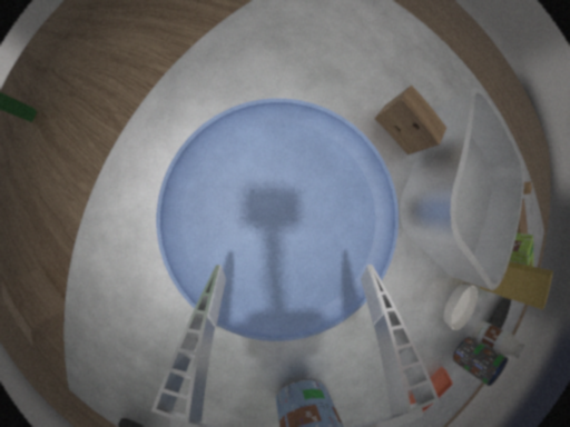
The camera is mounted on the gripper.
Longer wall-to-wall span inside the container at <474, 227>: 22.1 cm
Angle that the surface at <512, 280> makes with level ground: 90°
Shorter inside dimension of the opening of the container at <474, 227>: 18.9 cm
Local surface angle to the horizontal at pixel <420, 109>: 1°
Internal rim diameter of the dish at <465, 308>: 7.8 cm
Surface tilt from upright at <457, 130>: 0°
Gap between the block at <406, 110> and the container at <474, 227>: 1.1 cm
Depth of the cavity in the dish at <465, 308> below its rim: 1.7 cm
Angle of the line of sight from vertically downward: 8°
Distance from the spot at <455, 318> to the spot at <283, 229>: 35.2 cm
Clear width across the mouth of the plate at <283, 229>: 23.7 cm
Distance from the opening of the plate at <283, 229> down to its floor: 1.5 cm
